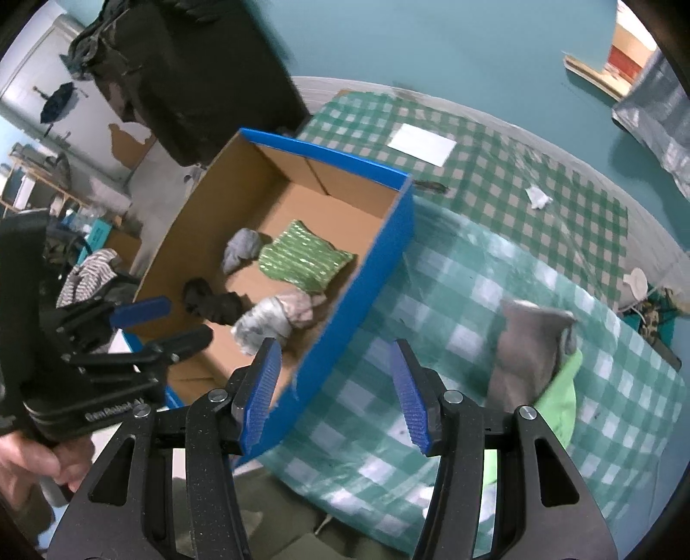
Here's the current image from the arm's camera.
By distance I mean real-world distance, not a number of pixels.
What's the spatial distance between the spot at pixel (504,212) and the spot at pixel (296,260)? Answer: About 58.6 cm.
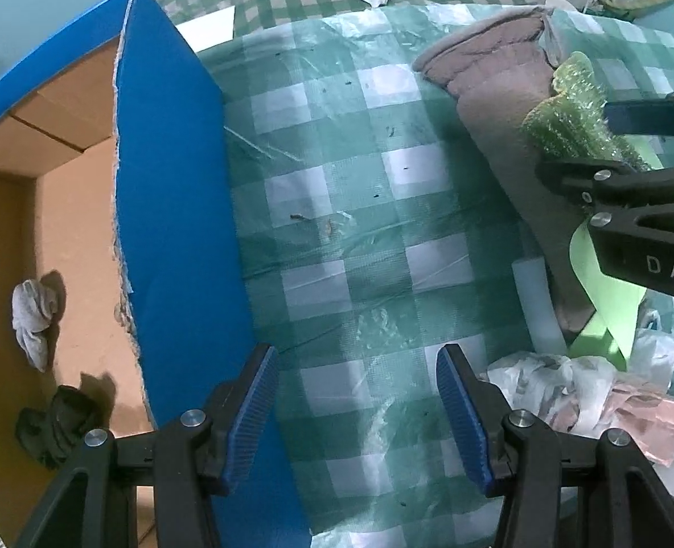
What's the spatial distance between the spot at pixel (406,406) and the spot at pixel (119,216)? Answer: About 17.1 cm.
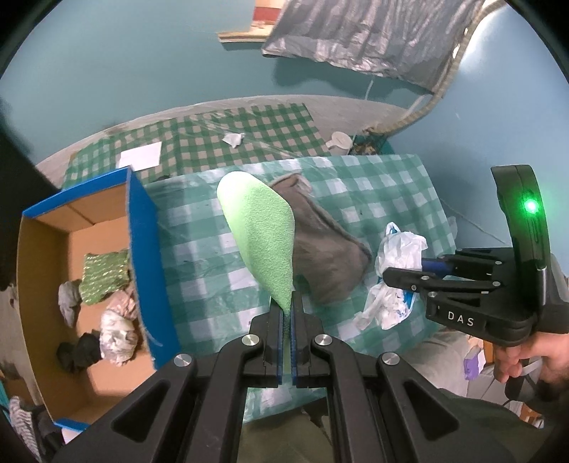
What's the spatial distance between the spot at pixel (457,160) and the spot at pixel (375,166)? Answer: About 87.1 cm.
